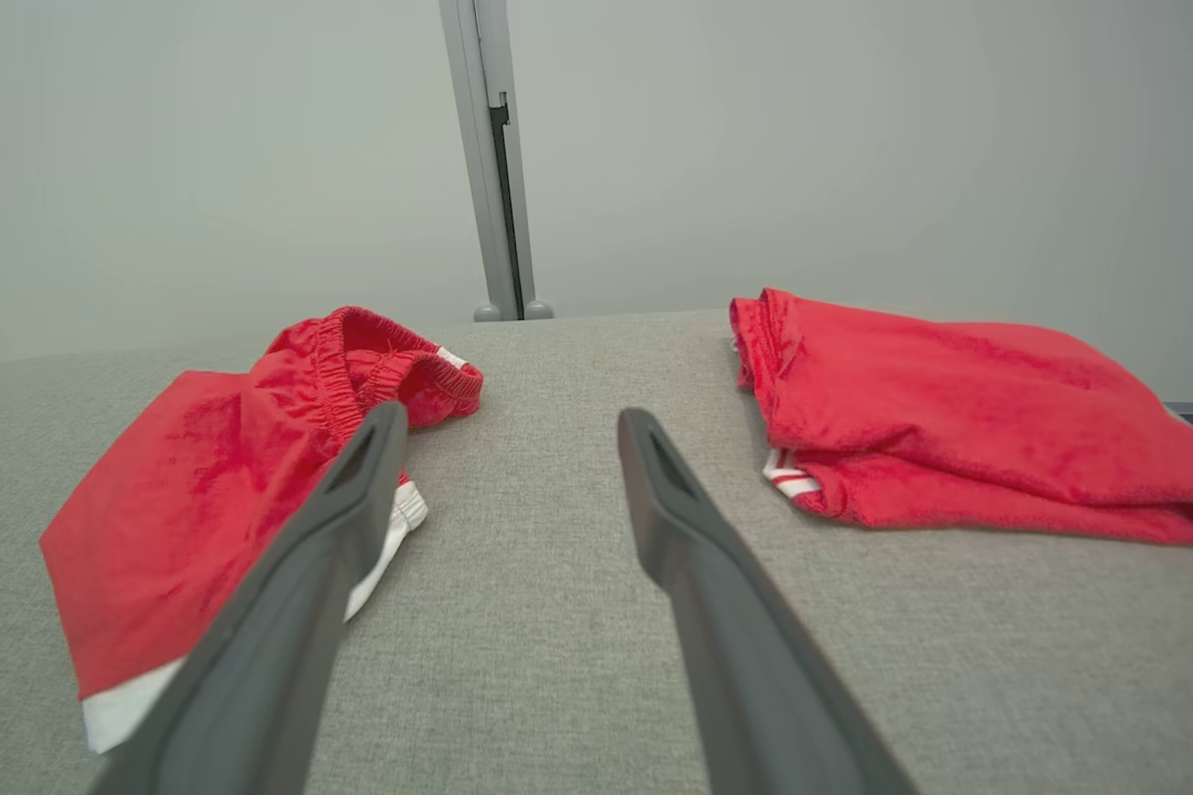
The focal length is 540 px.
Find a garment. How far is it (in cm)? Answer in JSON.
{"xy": [183, 500], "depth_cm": 22.5}
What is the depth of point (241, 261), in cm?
74.3
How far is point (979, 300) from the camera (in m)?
0.65
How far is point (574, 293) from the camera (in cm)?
71.8
